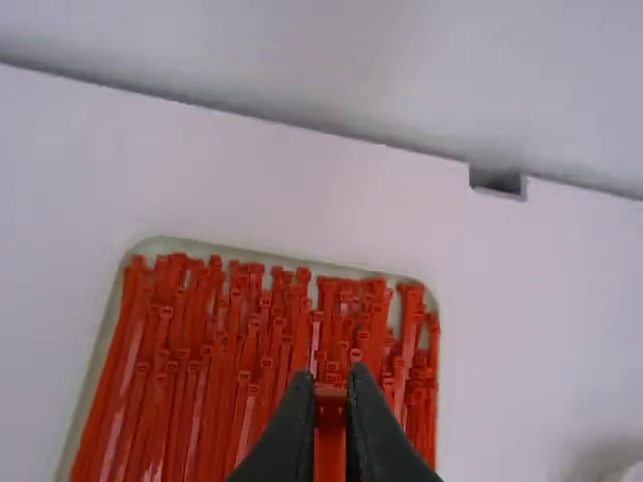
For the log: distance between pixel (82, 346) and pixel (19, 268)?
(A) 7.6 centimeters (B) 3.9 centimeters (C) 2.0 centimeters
(A) 7.6 centimeters
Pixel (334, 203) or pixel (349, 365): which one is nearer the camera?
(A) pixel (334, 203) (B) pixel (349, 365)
(B) pixel (349, 365)
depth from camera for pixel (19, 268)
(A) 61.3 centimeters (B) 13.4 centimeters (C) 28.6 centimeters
(C) 28.6 centimeters
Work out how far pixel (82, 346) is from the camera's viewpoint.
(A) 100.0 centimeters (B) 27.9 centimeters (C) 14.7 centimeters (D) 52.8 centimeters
(B) 27.9 centimeters
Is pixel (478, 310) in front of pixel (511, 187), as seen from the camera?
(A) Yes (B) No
(A) Yes
